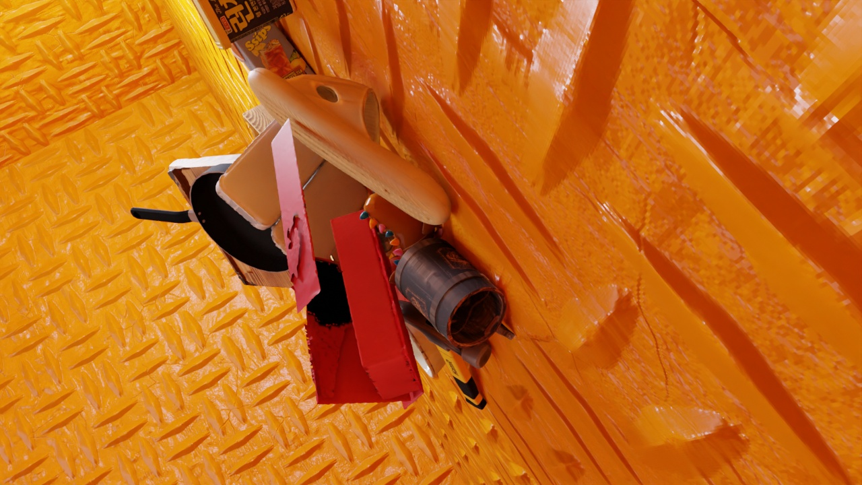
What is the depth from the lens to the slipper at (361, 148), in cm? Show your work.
Edge pixels: (248, 75), (448, 218)
Actual span across the view ≈ 26.1 cm
Span in pixels = √((448 - 248)² + (218 - 75)²) = 246 px
Focal length ≈ 620 px
Depth = focal length × actual span / span in pixels = 620 × 26.1 / 246 = 65.8 cm
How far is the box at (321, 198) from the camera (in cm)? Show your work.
Edge pixels: (223, 173), (335, 256)
Actual span across the view ≈ 19.9 cm
Span in pixels = √((335 - 223)² + (256 - 173)²) = 139 px
Depth = focal length × actual span / span in pixels = 620 × 19.9 / 139 = 88.8 cm
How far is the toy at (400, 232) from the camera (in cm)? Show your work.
Edge pixels: (367, 198), (415, 244)
Actual span across the view ≈ 7.7 cm
Span in pixels = √((415 - 367)² + (244 - 198)²) = 66 px
Depth = focal length × actual span / span in pixels = 620 × 7.7 / 66 = 72.3 cm
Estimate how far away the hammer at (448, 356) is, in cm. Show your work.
Edge pixels: (400, 301), (483, 408)
Actual span across the view ≈ 21.2 cm
Span in pixels = √((483 - 400)² + (408 - 301)²) = 135 px
Depth = focal length × actual span / span in pixels = 620 × 21.2 / 135 = 97.4 cm
